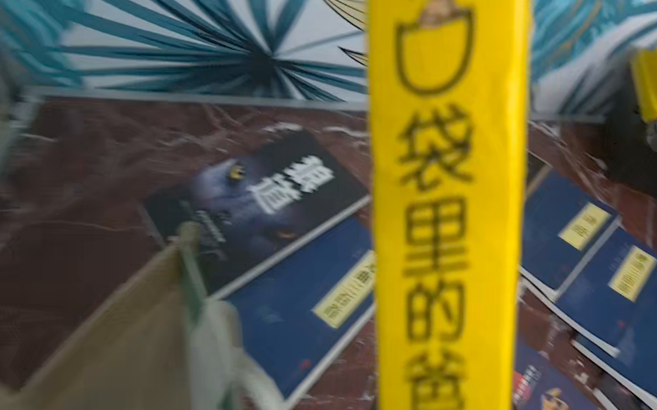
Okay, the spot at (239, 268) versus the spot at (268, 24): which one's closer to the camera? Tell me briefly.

Closer: the spot at (239, 268)

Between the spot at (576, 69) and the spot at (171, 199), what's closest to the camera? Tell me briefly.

The spot at (171, 199).

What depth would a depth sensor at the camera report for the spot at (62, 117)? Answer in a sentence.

The camera is 62.6 centimetres from the spot at (62, 117).

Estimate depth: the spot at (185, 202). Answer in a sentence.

It's about 55.7 centimetres away.

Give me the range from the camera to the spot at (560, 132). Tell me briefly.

70.4 centimetres.

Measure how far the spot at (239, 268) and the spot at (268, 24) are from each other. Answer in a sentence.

The distance is about 30.2 centimetres.

